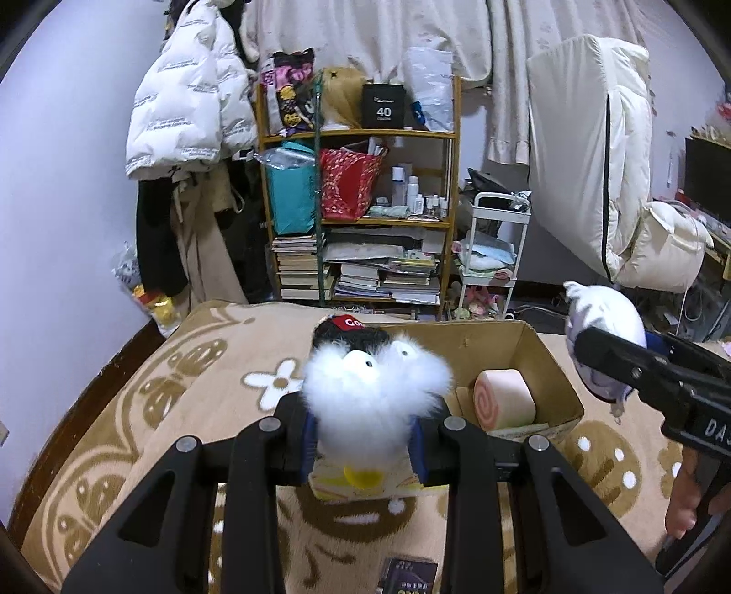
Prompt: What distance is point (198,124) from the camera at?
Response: 559 mm

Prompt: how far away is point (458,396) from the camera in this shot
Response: 325 mm

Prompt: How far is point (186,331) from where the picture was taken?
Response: 469 mm

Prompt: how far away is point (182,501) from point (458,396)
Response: 336 mm

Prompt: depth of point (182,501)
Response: 43 mm

